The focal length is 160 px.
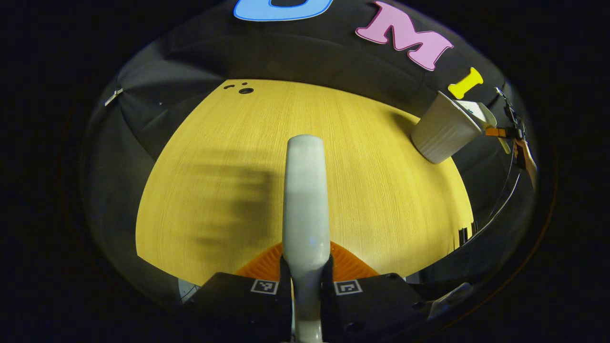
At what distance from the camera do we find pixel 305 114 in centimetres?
40.5

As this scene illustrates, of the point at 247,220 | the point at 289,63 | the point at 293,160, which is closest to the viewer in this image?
the point at 293,160

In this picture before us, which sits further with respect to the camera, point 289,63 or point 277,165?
point 289,63

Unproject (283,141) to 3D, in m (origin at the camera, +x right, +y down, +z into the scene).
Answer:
(-0.047, -0.085, 0.333)

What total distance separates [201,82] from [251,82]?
22.4 centimetres

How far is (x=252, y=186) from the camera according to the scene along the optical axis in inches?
10.28

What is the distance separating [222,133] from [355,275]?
0.381 m

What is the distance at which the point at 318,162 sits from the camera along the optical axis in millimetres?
132

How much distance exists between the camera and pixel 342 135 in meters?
0.383

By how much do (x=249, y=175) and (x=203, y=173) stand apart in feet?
0.321

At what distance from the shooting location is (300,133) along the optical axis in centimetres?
35.6

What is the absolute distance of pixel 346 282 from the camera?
63 millimetres

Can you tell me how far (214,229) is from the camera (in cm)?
20.4

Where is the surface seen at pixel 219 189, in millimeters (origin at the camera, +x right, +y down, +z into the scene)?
(-153, 31, 243)

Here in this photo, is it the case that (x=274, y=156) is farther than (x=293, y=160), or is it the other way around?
(x=274, y=156)

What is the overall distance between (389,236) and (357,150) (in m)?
0.241

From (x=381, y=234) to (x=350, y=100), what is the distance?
535 millimetres

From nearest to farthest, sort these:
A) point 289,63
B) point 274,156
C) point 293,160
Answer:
point 293,160 → point 274,156 → point 289,63

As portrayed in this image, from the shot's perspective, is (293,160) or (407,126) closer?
(293,160)

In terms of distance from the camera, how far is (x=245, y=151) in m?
0.299

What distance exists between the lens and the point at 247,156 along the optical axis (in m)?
0.293

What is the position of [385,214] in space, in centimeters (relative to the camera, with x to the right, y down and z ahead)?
(16.9, 9.4, 27.7)

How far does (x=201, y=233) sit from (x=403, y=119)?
0.807 meters
